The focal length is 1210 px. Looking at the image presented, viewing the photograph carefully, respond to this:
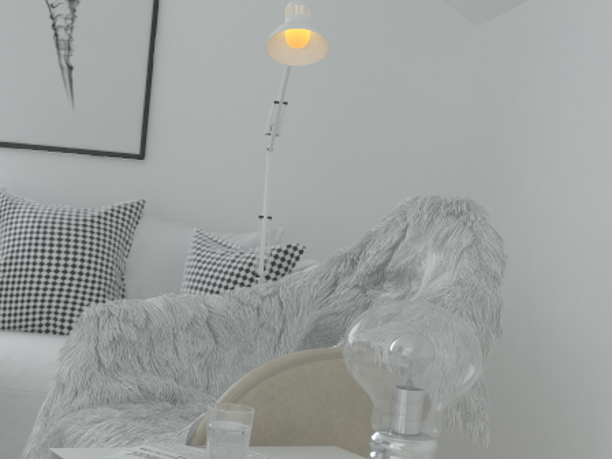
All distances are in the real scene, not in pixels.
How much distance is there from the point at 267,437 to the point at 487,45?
252 centimetres

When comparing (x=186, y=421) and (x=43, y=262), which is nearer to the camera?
(x=186, y=421)

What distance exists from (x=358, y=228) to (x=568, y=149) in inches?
45.3

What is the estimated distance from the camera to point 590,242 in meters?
3.17

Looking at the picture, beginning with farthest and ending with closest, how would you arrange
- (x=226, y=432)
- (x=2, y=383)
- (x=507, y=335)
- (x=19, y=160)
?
(x=19, y=160) > (x=507, y=335) > (x=2, y=383) > (x=226, y=432)

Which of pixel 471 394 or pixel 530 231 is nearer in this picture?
pixel 471 394

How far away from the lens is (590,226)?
3.17m

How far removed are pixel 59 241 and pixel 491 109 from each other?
1.52 metres

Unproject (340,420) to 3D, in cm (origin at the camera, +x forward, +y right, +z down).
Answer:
(213, 6, 33)

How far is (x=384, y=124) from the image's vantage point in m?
4.38

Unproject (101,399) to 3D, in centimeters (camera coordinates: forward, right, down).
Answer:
(247, -42, 35)

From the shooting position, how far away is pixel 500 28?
4125 millimetres

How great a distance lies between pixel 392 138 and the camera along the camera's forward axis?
14.4 feet

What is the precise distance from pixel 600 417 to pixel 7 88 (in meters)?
2.31

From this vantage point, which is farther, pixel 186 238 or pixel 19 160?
pixel 19 160

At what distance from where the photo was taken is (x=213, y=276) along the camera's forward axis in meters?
3.49

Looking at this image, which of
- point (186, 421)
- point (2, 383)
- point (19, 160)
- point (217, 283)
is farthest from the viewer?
point (19, 160)

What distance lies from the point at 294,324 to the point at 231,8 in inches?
75.8

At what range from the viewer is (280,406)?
2.05m

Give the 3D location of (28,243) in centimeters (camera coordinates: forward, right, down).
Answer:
(370, -86, 5)

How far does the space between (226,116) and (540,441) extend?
1603 millimetres

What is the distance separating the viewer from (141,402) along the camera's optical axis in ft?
8.11

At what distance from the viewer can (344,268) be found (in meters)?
2.68
